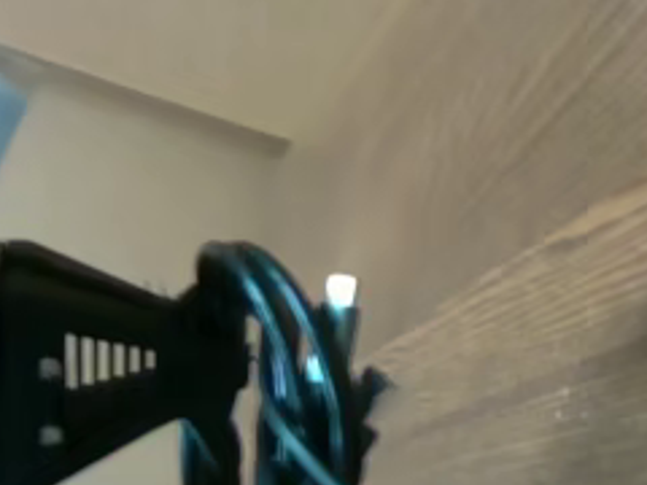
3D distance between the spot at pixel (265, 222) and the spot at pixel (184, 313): 88 centimetres
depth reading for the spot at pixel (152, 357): 28 centimetres
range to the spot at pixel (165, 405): 28 centimetres
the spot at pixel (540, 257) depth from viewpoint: 43 centimetres
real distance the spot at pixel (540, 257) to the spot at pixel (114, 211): 77 centimetres
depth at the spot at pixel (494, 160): 52 centimetres
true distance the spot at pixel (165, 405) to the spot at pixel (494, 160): 30 centimetres
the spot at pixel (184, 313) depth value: 28 centimetres
